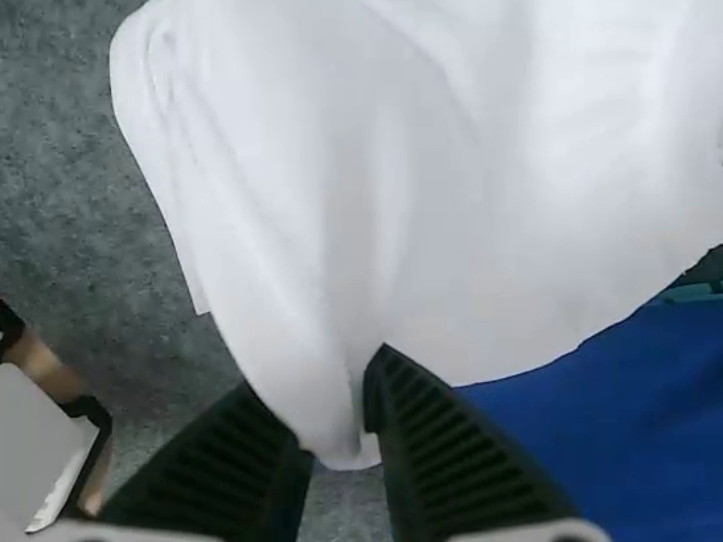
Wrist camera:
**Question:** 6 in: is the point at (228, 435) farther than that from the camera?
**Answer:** No

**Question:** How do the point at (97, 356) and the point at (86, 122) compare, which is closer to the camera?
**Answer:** point at (86, 122)

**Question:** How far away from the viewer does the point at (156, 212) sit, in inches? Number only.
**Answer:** 8.7

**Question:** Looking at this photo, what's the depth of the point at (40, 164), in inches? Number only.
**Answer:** 8.4

